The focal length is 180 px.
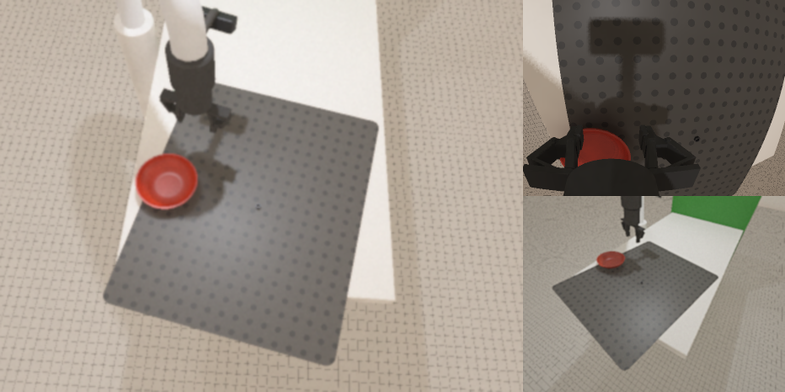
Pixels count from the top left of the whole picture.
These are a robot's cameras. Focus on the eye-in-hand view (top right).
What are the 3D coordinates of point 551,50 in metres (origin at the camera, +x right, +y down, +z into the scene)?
(-0.134, -0.066, 0.203)

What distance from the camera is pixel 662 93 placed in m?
0.263

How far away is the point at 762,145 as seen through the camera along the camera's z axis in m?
0.379

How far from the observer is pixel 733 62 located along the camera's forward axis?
26.6 centimetres

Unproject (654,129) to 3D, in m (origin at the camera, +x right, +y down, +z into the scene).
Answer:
(0.001, 0.050, 0.287)

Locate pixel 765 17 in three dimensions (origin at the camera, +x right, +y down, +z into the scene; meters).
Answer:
(0.202, -0.132, 0.246)

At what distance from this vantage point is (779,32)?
26.2 cm

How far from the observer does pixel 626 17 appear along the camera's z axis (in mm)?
208

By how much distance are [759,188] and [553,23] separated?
8.960 ft

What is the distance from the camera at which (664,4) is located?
0.211 metres

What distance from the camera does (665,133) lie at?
0.295 m

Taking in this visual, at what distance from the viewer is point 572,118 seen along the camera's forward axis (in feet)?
0.824

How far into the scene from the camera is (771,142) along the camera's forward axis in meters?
0.383
